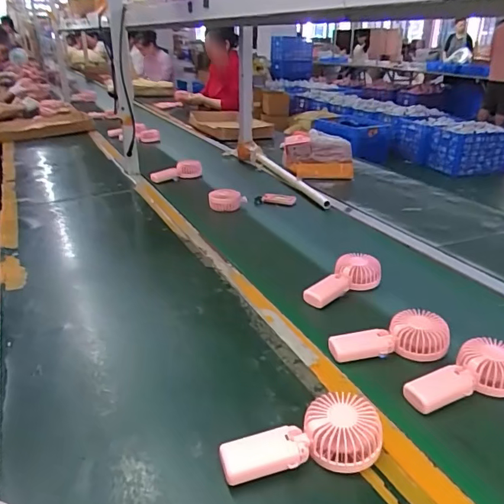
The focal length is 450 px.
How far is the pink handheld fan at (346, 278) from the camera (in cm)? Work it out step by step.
Edge pixels: (302, 294), (381, 265)
Real size ≈ 16.1 cm
Apparent size = √((381 - 302)² + (294 - 265)²) = 84 px
Depth = focal length · real size / apparent size = 450 · 16.1 / 84 = 86.3 cm
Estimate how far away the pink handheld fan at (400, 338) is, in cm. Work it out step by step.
Edge pixels: (328, 338), (450, 337)
Real size ≈ 18.7 cm
Apparent size = √((450 - 328)² + (338 - 337)²) = 122 px
Depth = focal length · real size / apparent size = 450 · 18.7 / 122 = 69.0 cm
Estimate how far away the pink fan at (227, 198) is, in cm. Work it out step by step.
Edge pixels: (208, 200), (247, 200)
Real size ≈ 10.8 cm
Apparent size = 247 - 208 = 39 px
Depth = focal length · real size / apparent size = 450 · 10.8 / 39 = 124.6 cm
